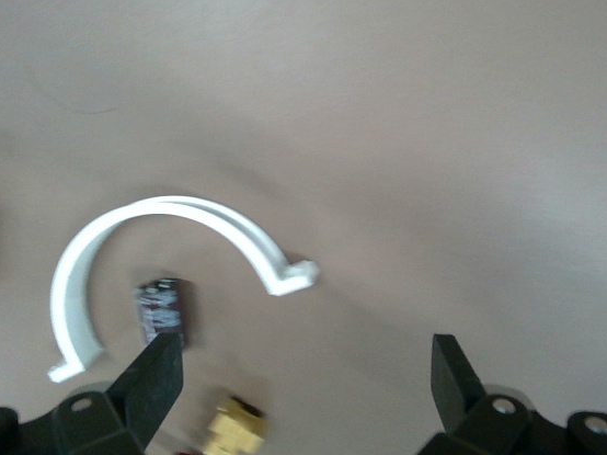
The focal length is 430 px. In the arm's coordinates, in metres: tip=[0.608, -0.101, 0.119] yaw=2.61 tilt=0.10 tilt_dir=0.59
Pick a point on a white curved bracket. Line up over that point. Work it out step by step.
White curved bracket: at (282, 279)
Going straight down, the gripper lands at: (326, 255)
Error right in the image ≈ -0.027 m
Error up in the image ≈ -0.009 m
Image right, in the arm's axes = (cos(yaw), sin(yaw)) = (cos(2.61), sin(2.61)) = (-0.862, 0.507)
Image up, in the arm's axes = (-sin(yaw), cos(yaw)) = (-0.507, -0.862)
Move = error right · image right + error up · image up = -0.027 · (-0.862, 0.507) + (-0.009) · (-0.507, -0.862) = (0.028, -0.006) m
New position = tip + move = (0.608, -0.101) + (0.028, -0.006) = (0.636, -0.107) m
Length of the move = √(0.028² + (-0.006)²) = 0.029 m
Lined up already (within 0.02 m)? 0.029 ≥ 0.02, so no
